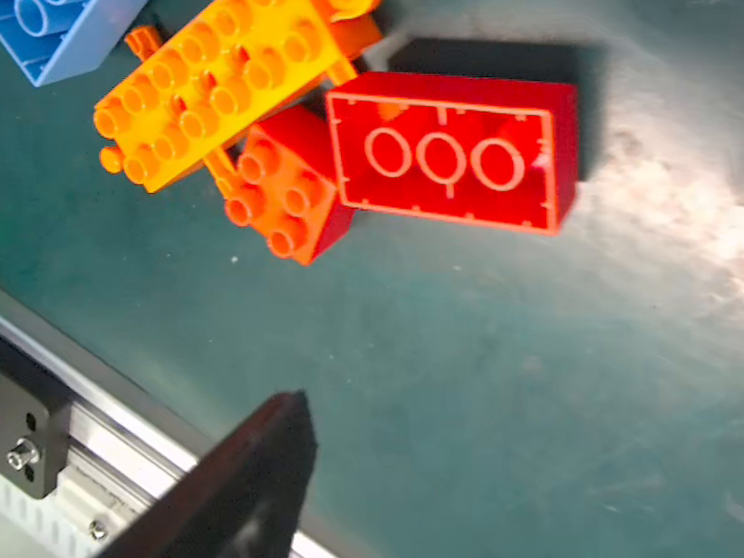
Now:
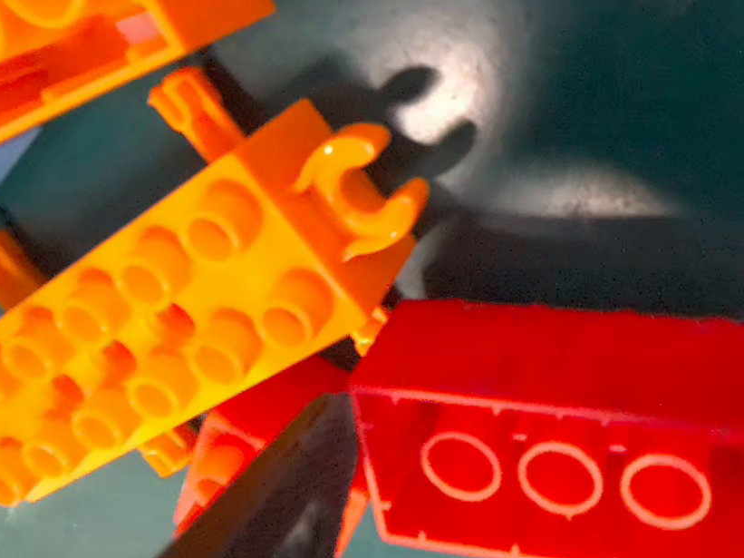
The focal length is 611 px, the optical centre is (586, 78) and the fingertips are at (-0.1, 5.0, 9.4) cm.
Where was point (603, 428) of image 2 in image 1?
[461, 117]
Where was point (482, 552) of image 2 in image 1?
[398, 211]
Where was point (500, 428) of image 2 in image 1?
[408, 123]
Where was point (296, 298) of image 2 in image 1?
[302, 33]
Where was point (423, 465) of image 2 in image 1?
[367, 152]
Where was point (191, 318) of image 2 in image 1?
[248, 53]
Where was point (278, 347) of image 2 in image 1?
[293, 63]
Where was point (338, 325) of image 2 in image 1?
[326, 55]
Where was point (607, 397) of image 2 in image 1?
[464, 96]
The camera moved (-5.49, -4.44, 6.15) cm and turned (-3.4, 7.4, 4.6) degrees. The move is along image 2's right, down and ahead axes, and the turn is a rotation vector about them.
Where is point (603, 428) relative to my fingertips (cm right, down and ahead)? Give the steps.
Same point in image 1: (461, 117)
Lens distortion: small
Without the rotation = (461, 117) rotated by (3.4, -7.4, -4.6) degrees = (379, 95)
Shift in y = 95 - 428 = -333 px
Pixels from centre = 95 - 78 = 17 px
Depth = (focal length * move down - pixels from centre * move ahead) / shift = (611 * (-4.44) - 17 * 6.15) / (-333) = (-2712.84 - 104.55) / (-333) = -2817.39 / (-333) = 8.5 cm
Right of the camera ≈ 0.2 cm
Down from the camera ≈ 4.6 cm
Offset = (right, down, depth) - fingertips = (0.2, 4.6, 8.5) - (-0.1, 5.0, 9.4) = (0.3, -0.4, -0.9) cm
Between the fingers? yes
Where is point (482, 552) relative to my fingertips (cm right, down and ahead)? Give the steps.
Same point in image 1: (398, 211)
Lens distortion: small
Without the rotation = (398, 211) rotated by (3.4, -7.4, -4.6) degrees = (321, 197)
Shift in y = 197 - 552 = -355 px
Pixels from centre = 197 - 78 = 119 px
Depth = (focal length * move down - pixels from centre * move ahead) / shift = (611 * (-4.44) - 119 * 6.15) / (-355) = (-2712.84 - 731.85) / (-355) = -3444.69 / (-355) = 9.7 cm
Right of the camera ≈ -1.7 cm
Down from the camera ≈ 7.1 cm
Offset = (right, down, depth) - fingertips = (-1.7, 7.1, 9.7) - (-0.1, 5.0, 9.4) = (-1.6, 2.1, 0.3) cm
Between the fingers? no
